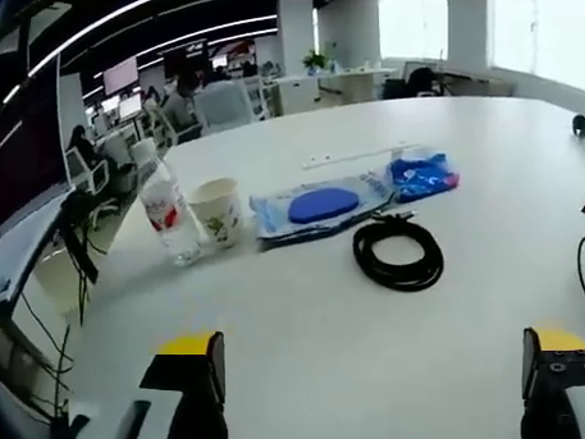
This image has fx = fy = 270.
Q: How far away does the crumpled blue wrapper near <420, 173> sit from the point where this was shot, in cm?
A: 42 cm
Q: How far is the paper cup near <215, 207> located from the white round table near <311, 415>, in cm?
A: 26 cm
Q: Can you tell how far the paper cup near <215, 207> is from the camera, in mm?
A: 346 mm
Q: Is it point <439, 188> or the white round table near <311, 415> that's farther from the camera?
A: Point <439, 188>
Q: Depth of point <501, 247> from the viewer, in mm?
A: 267 mm
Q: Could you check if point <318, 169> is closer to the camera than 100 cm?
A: Yes
